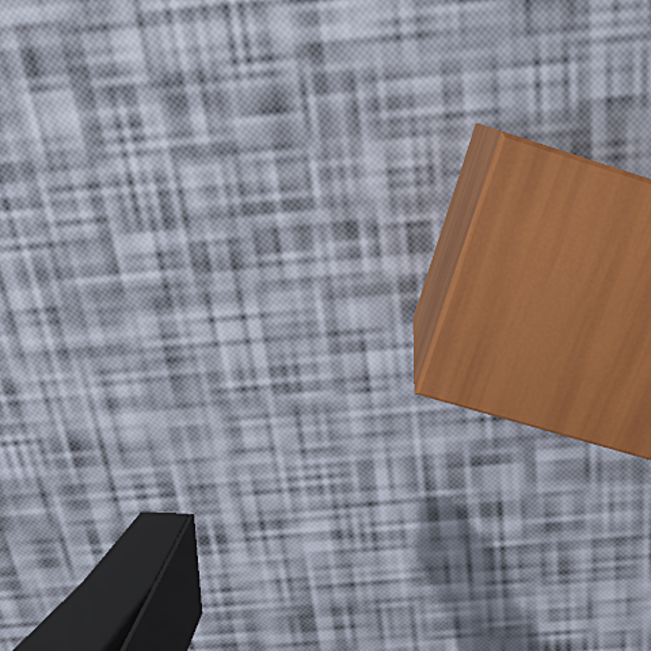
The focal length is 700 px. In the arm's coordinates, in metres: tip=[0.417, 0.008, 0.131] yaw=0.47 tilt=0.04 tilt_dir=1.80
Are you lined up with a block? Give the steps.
Block: at (575, 293)
Spot straight below the gripper: (438, 360)
Offset right in the image ≈ 0.025 m
Offset up in the image ≈ 0.038 m
Image right, in the arm's axes = (cos(yaw), sin(yaw)) = (cos(0.47), sin(0.47)) = (0.892, 0.453)
Image up, in the arm's axes = (-sin(yaw), cos(yaw)) = (-0.453, 0.892)
Move = offset right · image right + offset up · image up = 0.025 · (0.892, 0.453) + 0.038 · (-0.453, 0.892) = (0.005, 0.045) m
New position = tip + move = (0.417, 0.008) + (0.005, 0.045) = (0.422, 0.053) m
Distance to move = √(0.005² + 0.045²) = 0.045 m
Lined up (within 0.02 m)? 0.045 ≥ 0.02, so no
